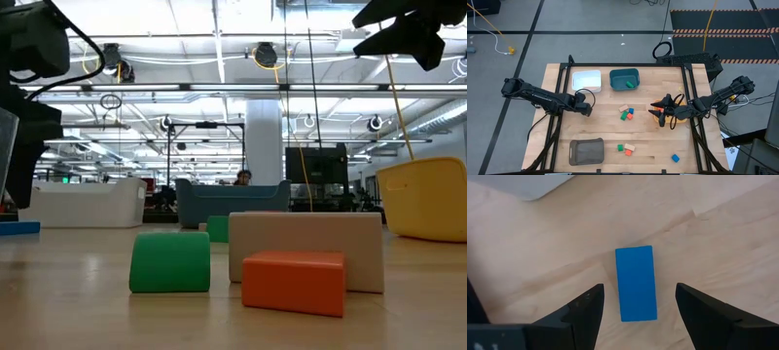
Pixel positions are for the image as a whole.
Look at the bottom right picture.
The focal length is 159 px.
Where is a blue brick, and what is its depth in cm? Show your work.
Pixel: (635, 283)
Opposite edges: (633, 247), (638, 321)
Apparent span = √((638 - 633)² + (321 - 247)²) = 74 px
Real span ≈ 5.7 cm
Depth = focal length × real span / apparent span = 159 × 5.7 / 74 = 12.2 cm
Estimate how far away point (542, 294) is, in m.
0.138
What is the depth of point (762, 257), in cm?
12.9
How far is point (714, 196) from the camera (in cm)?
12.8
